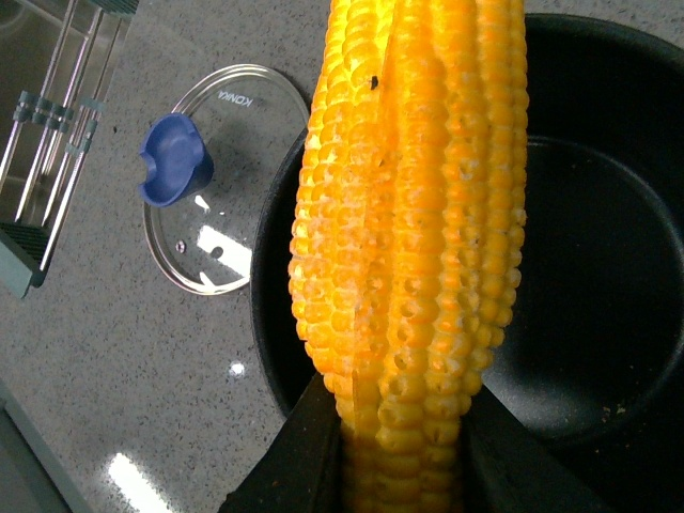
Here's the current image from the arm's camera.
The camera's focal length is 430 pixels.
hey which is further back, the surface at (146, 335) or the surface at (44, 439) Answer: the surface at (44, 439)
Say the depth of the surface at (439, 118). A rough figure will do. Answer: 7 cm
Distance from the surface at (5, 351) to the surface at (439, 118)? A rough figure will do. Answer: 54 cm
The surface at (286, 34) and the surface at (92, 237): which of them is farther from the lens? Answer: the surface at (92, 237)
Which is the more distant of the surface at (5, 351) and the surface at (137, 343)? Answer: the surface at (5, 351)
